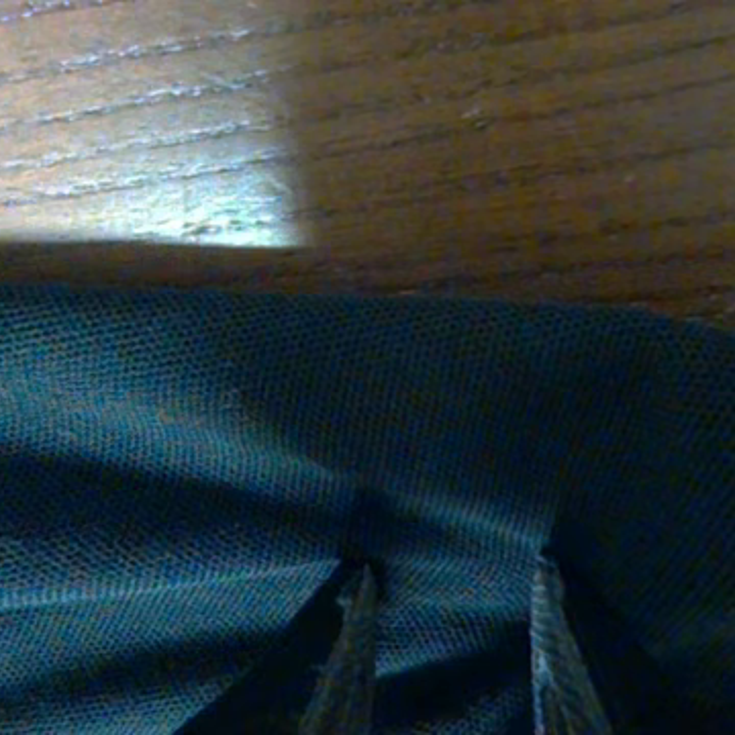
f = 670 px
(1) How far apart sideways are the gripper tips and the fabric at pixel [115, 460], and in what direction?
Solution: left by 4.4 centimetres
(2) How far is the fabric displaced vertically from the end effector's aim, in the end effector frame?
Solution: up by 2.4 centimetres
